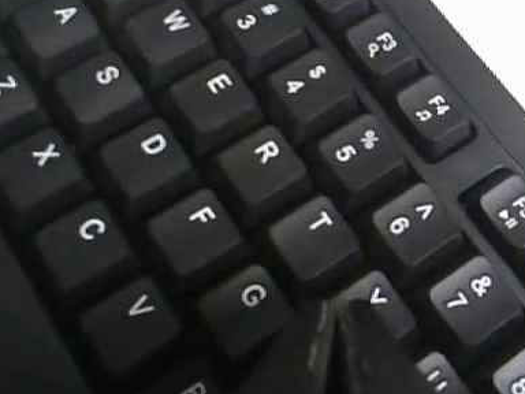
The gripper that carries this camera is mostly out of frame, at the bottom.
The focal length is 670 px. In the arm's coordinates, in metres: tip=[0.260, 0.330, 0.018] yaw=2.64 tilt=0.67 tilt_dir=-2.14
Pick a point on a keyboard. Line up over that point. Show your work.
Keyboard: at (185, 116)
Spot straight below the gripper: (332, 386)
Offset right in the picture ~ -0.032 m
Offset up in the picture ~ 0.053 m
Picture right, in the arm's axes = (cos(yaw), sin(yaw)) = (cos(2.64), sin(2.64)) = (-0.877, 0.481)
Picture up, in the arm's axes = (-sin(yaw), cos(yaw)) = (-0.481, -0.877)
Move = offset right * picture right + offset up * picture up = -0.032 * (-0.877, 0.481) + 0.053 * (-0.481, -0.877) = (0.003, -0.062) m
New position = tip + move = (0.260, 0.330) + (0.003, -0.062) = (0.263, 0.268) m
Length of the move = sqrt(0.003**2 + (-0.062)**2) = 0.062 m
Lined up to begin with (within 0.02 m)? 0.062 >= 0.02, so no
